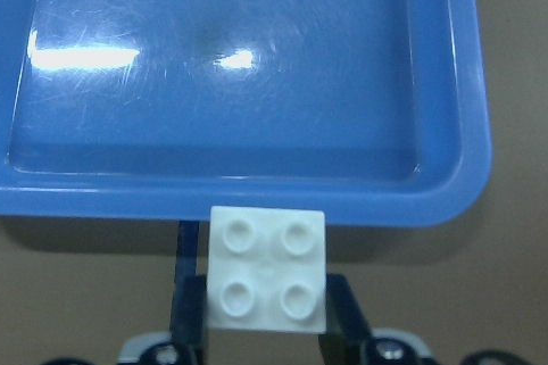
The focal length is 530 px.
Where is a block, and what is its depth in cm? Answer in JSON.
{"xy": [265, 274], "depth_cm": 14.1}
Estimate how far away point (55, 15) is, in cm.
31.0
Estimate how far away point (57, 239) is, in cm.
27.0
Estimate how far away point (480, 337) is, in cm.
23.7
